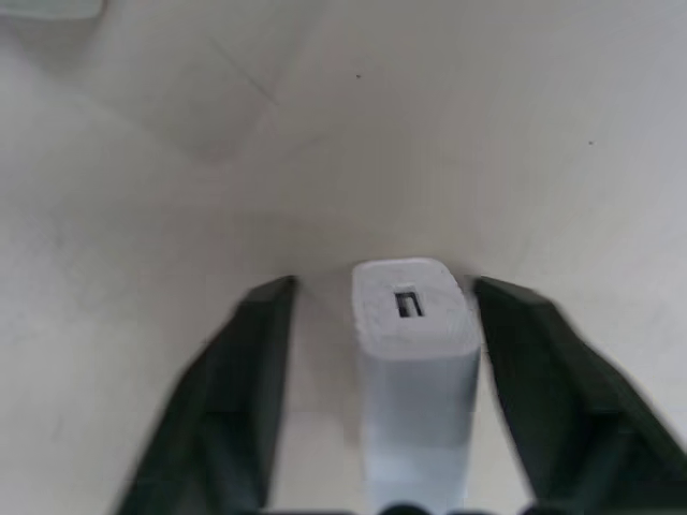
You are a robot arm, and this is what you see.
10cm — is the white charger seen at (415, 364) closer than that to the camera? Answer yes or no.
Yes.

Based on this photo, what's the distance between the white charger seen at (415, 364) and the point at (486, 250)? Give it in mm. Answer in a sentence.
The actual distance between the white charger seen at (415, 364) and the point at (486, 250) is close to 39mm.

